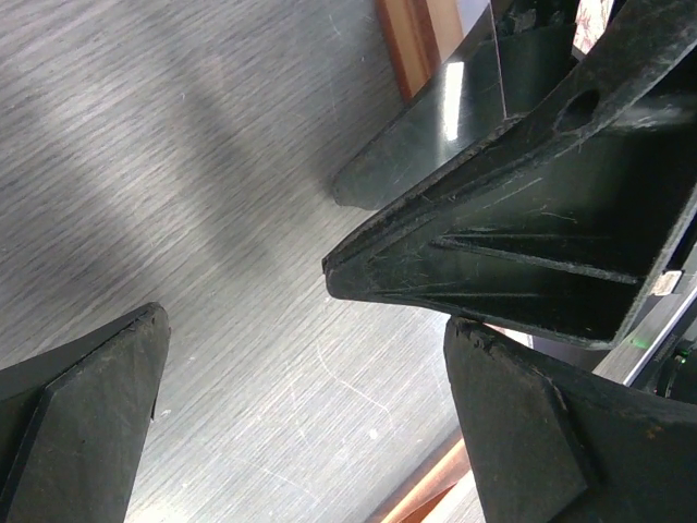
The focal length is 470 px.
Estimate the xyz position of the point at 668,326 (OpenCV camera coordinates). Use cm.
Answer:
(28.3, 5.8, 43.7)

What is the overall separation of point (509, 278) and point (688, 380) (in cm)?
38.6

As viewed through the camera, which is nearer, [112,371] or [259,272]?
[112,371]

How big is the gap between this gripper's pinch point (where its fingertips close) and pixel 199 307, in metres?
0.04

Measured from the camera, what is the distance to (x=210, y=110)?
15.0 centimetres

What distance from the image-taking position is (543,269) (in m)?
0.13

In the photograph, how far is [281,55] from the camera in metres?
0.16

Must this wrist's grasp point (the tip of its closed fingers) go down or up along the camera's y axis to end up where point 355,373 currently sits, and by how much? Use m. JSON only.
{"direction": "down", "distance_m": 0.033}

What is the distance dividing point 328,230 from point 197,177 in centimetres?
5.8

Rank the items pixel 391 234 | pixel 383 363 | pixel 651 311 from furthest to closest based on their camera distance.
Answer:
pixel 651 311 > pixel 383 363 > pixel 391 234

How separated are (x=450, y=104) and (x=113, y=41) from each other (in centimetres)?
10.5

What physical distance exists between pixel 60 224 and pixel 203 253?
45 mm

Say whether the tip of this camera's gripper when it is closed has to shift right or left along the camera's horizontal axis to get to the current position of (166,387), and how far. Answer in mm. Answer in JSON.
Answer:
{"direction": "left", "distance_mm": 51}

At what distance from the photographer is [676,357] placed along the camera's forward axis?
16.93 inches

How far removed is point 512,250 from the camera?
0.12m

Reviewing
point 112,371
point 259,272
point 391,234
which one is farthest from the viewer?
point 259,272

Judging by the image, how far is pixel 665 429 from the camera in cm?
6.0

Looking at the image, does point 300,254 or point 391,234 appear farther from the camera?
point 300,254

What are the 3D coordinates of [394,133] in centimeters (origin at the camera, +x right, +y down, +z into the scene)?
(1.6, -4.5, 16.6)

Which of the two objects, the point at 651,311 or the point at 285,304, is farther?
the point at 651,311

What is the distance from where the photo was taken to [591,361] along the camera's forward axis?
1.156 feet

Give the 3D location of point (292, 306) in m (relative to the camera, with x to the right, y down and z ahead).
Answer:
(-0.023, 0.018, 0.189)

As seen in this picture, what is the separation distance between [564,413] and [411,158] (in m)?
0.11

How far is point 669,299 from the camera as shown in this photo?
42.6 centimetres

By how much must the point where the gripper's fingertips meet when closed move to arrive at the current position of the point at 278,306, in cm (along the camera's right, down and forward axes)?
(-1.3, -0.1, 3.6)

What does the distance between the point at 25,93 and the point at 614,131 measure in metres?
0.14

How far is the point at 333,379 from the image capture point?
212mm
